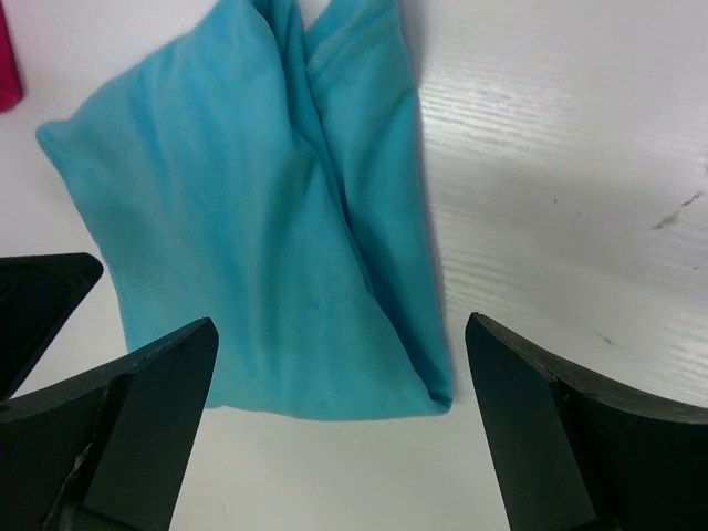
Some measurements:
Operator: Need depth of point [357, 160] from the camera.
Robot: about 193 millimeters
Operator: From where the camera is, is point [166, 221] the more distant one compared to point [644, 422]? (yes/no)
Robot: yes
Operator: Which lies at the greater depth: point [158, 159] or point [607, 191]?
Robot: point [158, 159]
Operator: Between point [166, 221] and point [357, 160], what's the distance?
Robot: about 133 millimeters
Operator: At what distance from the camera does point [610, 343] appear?
Robot: about 175 millimeters
